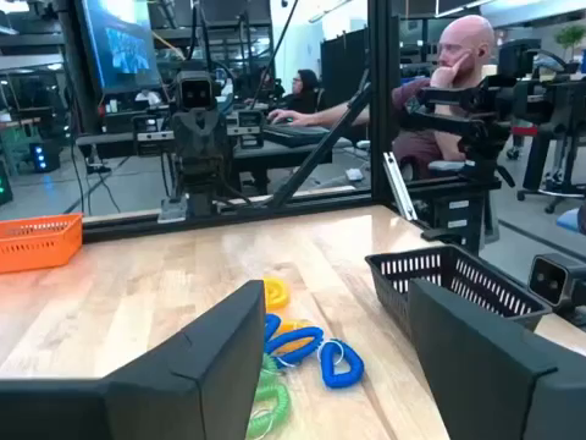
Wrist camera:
- closest between the point at 380,237 and the point at 244,307: The point at 244,307.
- the point at 180,135 camera range: 0.541 m.
- the point at 27,81 distance to camera: 4.531 m.
- depth at the point at 39,249: 0.601 m.
- proximity winner the point at 238,370 vs the point at 414,188: The point at 238,370.
- distance from the point at 27,81 to the point at 414,188: 5.185 m.
- spatial distance the point at 380,237 to the point at 238,370: 0.586 m.
